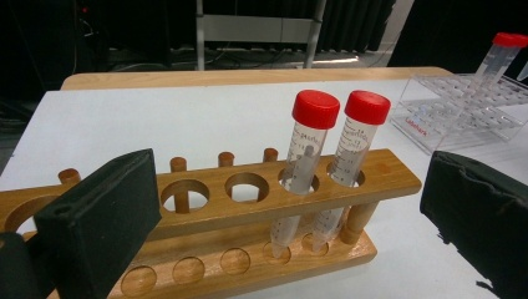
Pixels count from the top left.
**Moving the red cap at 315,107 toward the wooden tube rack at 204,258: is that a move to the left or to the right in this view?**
Left.

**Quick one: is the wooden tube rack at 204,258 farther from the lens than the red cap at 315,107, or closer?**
Farther.

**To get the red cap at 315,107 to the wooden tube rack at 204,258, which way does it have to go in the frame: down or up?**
Down.

